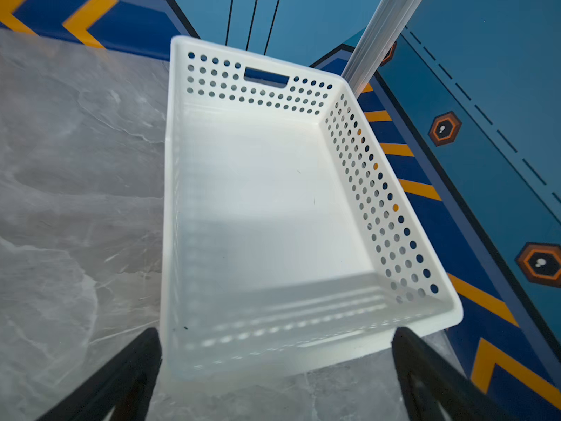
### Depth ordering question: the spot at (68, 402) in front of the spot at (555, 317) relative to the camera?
yes

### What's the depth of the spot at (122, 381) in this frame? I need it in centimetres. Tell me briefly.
7.3 cm or so.

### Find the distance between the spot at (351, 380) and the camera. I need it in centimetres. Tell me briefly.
Roughly 23.6 cm.

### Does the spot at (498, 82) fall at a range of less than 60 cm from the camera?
yes

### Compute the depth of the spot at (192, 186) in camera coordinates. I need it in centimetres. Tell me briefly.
Roughly 27.8 cm from the viewpoint.

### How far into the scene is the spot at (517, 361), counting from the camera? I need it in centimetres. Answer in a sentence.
That's 28.4 cm.

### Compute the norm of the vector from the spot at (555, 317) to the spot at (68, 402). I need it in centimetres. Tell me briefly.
Somewhere around 40.1 cm.

